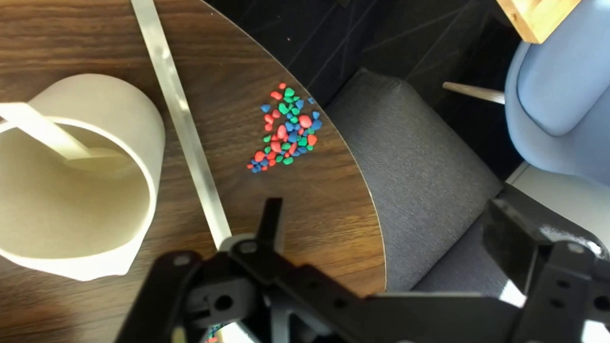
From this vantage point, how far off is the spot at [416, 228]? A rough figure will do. 1.3 m
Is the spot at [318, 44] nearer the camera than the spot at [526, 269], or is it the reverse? the spot at [526, 269]
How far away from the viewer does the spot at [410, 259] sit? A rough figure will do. 1.4 m
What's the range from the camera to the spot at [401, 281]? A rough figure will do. 1.4 m
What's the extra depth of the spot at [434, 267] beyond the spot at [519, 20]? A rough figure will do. 0.9 m
